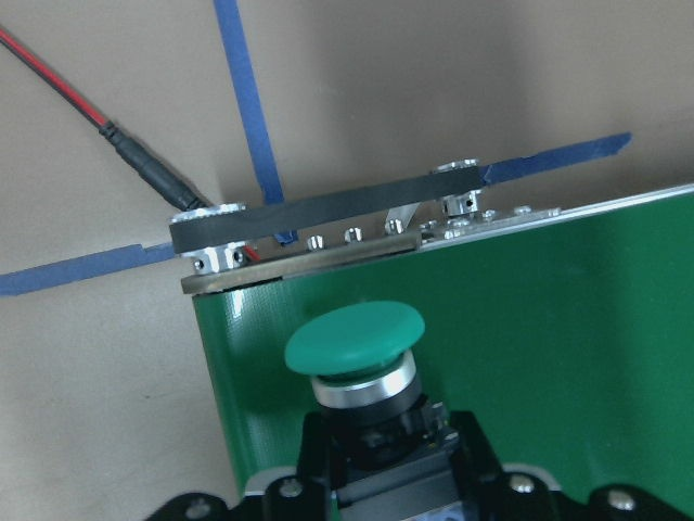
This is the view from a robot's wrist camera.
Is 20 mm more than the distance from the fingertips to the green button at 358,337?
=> Nope
